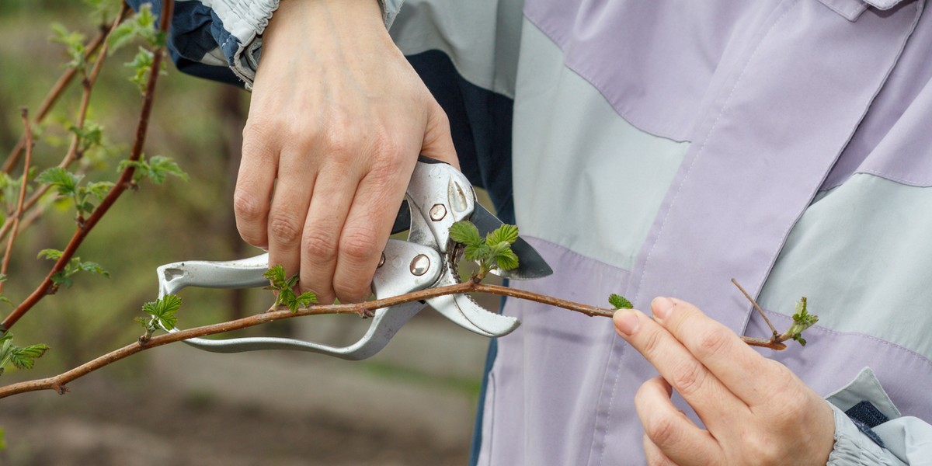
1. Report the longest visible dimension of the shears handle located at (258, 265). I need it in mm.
134
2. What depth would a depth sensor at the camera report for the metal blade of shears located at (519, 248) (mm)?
591
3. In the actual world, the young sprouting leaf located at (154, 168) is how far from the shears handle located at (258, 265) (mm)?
72
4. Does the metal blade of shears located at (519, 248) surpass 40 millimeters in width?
No
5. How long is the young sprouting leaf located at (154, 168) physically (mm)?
34
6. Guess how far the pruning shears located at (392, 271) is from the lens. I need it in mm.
608
